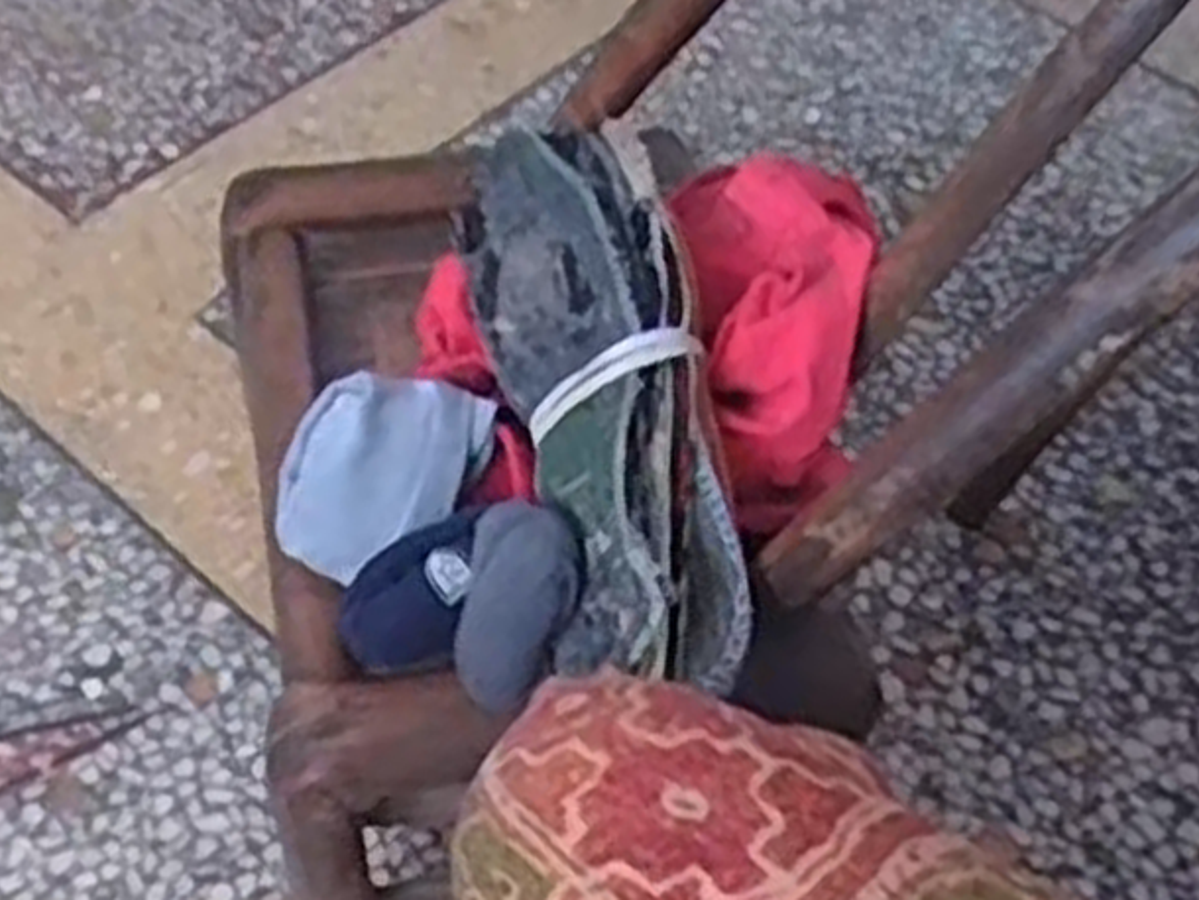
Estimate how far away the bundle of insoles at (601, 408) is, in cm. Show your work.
Edges: (544, 134), (665, 676)
Actual size ≈ 23.6 cm
Apparent size = √((665 − 544)² + (676 − 134)²) = 555 px
Focal length ≈ 1570 px
Distance from the camera = focal length × actual size ÷ apparent size = 1570 × 23.6 ÷ 555 = 66.8 cm
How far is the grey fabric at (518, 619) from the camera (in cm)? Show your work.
Edges: (535, 503), (500, 713)
Actual size ≈ 8.6 cm
Apparent size = √((535 − 500)² + (713 − 503)²) = 213 px
Distance from the camera = focal length × actual size ÷ apparent size = 1570 × 8.6 ÷ 213 = 63.4 cm
